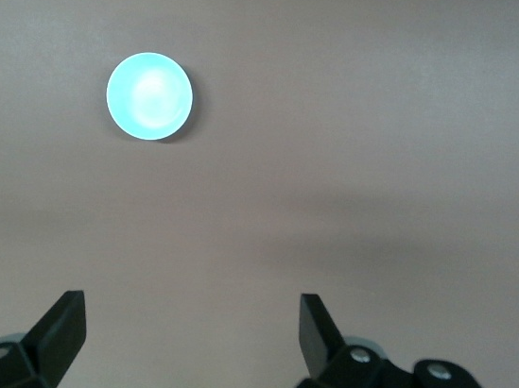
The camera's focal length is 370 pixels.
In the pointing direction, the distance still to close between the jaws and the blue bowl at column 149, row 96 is 39.5 centimeters.
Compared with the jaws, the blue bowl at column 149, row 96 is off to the left.
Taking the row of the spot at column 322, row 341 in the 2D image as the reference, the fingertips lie above it.
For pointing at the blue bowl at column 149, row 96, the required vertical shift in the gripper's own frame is up.
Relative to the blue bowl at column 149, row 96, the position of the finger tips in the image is lower.
